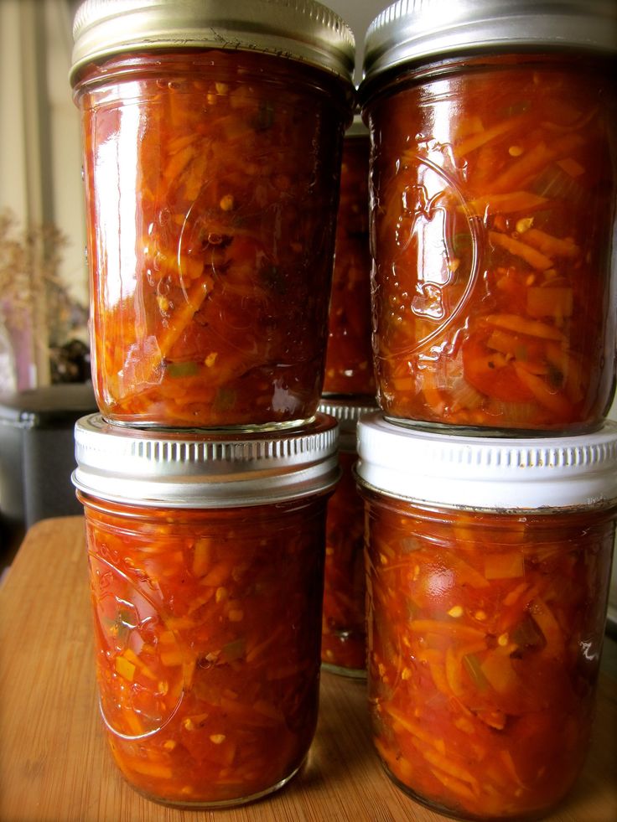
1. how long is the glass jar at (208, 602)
10 cm.
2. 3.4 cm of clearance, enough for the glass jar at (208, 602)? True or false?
False.
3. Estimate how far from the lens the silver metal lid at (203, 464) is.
27 cm.
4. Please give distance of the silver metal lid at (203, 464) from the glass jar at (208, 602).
4 cm.
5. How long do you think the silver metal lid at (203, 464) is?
7 cm.
